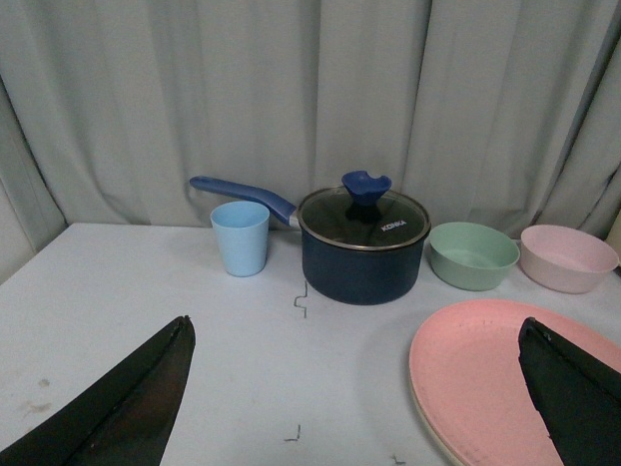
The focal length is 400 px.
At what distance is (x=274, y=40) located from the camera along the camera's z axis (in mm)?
473

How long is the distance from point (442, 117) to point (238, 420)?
16.76 inches

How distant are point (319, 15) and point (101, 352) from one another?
451mm

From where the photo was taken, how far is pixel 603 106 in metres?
0.500

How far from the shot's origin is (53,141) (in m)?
0.554

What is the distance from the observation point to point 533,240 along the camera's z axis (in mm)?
586

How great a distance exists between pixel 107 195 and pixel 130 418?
2.051 feet

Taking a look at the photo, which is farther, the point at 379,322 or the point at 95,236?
the point at 95,236

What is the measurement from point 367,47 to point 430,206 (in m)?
0.246

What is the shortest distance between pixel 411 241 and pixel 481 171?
19.5cm

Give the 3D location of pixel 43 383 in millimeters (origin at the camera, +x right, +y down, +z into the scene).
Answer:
(-266, 150, 393)

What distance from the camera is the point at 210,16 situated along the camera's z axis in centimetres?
45.8

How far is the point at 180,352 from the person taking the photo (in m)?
0.091

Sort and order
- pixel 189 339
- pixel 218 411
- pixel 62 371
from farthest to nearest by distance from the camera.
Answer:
pixel 62 371, pixel 218 411, pixel 189 339

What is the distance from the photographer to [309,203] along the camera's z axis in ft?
1.754

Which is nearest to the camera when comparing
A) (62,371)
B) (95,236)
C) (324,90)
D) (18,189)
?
(62,371)

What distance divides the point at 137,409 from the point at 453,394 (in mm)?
363

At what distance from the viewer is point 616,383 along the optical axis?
75 millimetres

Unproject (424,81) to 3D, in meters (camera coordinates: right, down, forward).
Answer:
(0.141, -0.187, 0.489)

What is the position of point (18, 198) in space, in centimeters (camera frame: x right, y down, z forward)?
(-40.4, -4.8, 54.8)

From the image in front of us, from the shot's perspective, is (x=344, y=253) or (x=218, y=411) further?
(x=344, y=253)

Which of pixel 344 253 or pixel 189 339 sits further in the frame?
pixel 344 253

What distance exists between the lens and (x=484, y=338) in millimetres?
436
